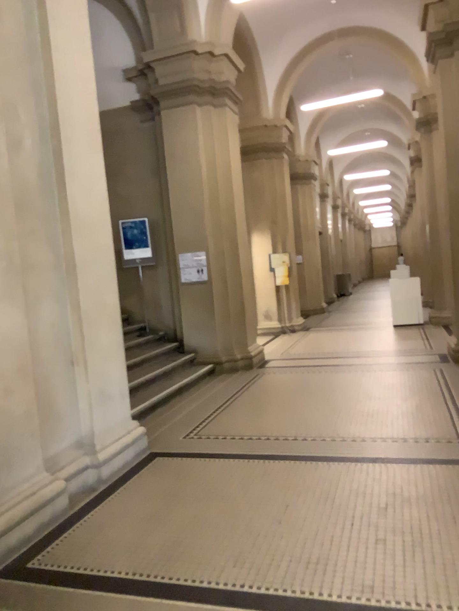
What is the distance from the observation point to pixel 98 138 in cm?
405

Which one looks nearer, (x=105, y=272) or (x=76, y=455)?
(x=76, y=455)

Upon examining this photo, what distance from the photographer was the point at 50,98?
3600mm

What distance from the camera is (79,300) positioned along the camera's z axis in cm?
378

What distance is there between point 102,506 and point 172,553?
0.83 meters

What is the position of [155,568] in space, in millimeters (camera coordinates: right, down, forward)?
(-377, 1332, 2543)

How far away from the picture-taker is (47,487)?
3148 millimetres

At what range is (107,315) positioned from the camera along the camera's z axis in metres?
3.98

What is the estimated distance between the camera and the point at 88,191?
12.8ft

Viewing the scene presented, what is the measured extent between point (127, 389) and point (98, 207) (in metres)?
1.52

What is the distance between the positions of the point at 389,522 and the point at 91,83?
375cm

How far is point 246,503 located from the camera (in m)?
3.17

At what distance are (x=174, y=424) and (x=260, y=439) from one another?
0.96m

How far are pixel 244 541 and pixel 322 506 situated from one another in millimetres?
579

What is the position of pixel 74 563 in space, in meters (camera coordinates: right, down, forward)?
(-0.82, 1.36, 2.65)

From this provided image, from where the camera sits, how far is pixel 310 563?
2.45m

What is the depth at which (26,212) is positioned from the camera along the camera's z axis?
3297 millimetres

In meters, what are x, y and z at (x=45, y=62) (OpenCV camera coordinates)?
(-1.31, -1.71, 3.57)

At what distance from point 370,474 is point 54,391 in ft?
7.29

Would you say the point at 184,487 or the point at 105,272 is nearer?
the point at 184,487
